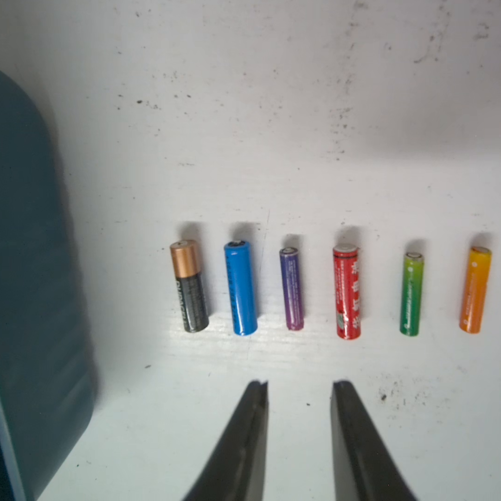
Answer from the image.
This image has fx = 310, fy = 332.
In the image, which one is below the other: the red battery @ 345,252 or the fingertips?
the fingertips
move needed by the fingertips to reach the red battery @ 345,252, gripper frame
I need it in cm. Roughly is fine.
right: 3, up: 0, forward: 7
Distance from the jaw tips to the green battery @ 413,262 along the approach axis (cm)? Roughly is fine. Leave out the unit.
7
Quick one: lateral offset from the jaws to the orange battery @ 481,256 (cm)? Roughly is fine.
right: 10
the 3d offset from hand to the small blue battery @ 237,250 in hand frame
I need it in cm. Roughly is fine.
left: 3, up: 0, forward: 8
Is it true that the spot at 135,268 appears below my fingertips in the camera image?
no
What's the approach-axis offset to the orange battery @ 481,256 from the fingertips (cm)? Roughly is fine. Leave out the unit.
7
